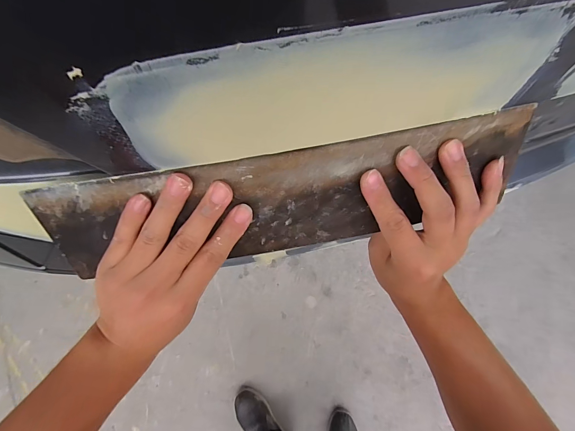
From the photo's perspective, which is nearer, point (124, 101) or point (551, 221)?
point (124, 101)

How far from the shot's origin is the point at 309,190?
22.8cm

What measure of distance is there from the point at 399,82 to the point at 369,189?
0.077 metres

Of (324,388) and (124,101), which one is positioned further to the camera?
(324,388)

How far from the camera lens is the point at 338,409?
97.6 centimetres

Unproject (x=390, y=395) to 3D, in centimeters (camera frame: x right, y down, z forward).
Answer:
(34.8, 60.7, 102.2)

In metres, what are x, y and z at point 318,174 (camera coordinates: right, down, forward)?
(0.023, -0.030, 0.222)

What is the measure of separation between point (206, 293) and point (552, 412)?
4.146ft

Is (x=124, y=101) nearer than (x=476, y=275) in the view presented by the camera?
Yes

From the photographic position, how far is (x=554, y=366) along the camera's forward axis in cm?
103.6

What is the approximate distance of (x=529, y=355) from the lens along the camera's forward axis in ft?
3.443

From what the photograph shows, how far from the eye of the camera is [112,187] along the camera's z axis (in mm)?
211

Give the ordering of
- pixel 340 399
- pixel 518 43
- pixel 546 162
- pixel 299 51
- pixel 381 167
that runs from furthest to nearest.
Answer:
pixel 340 399 → pixel 546 162 → pixel 381 167 → pixel 518 43 → pixel 299 51

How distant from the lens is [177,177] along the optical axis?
0.662ft

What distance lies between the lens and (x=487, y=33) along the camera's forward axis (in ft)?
0.478

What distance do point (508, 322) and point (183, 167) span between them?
50.44 inches

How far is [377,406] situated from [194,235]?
108.3cm

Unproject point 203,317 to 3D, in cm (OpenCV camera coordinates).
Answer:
(-28.8, 35.1, 104.4)

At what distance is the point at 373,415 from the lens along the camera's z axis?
3.324ft

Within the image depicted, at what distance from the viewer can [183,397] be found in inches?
39.75

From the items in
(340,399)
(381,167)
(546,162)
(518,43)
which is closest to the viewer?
(518,43)

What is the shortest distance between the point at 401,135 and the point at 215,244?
155 mm

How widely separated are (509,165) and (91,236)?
335mm
